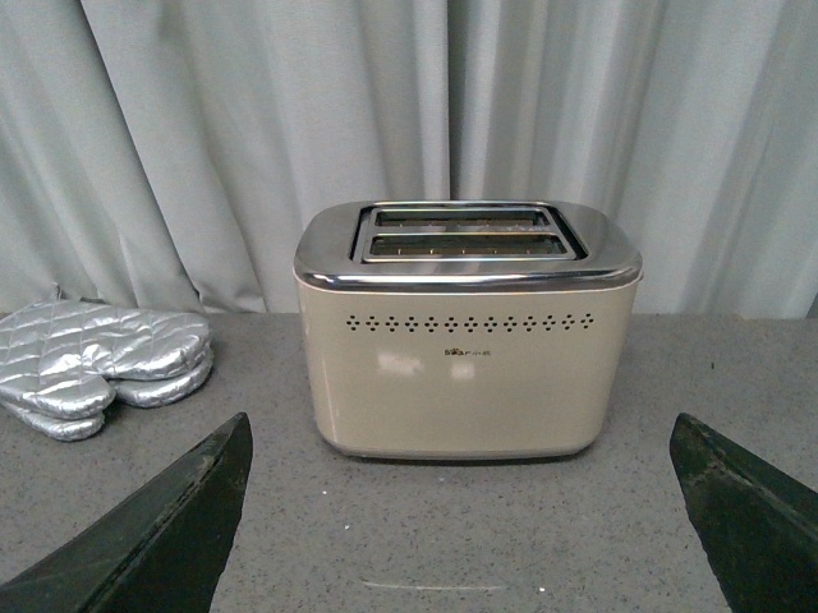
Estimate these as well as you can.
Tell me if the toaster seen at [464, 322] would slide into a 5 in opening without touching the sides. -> no
